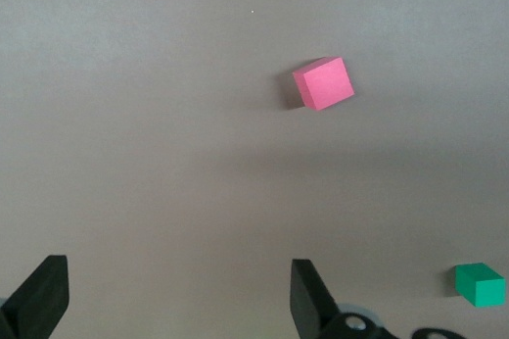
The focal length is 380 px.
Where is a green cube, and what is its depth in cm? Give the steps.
Pixel: (480, 283)
Edges: (480, 263), (480, 307)
Span in pixels = 307 - 263 = 44 px
Real span ≈ 7.5 cm
Depth = focal length · real span / span in pixels = 380 · 7.5 / 44 = 64.8 cm
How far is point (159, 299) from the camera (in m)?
0.68
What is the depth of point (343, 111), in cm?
61.4
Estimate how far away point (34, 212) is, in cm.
63.9
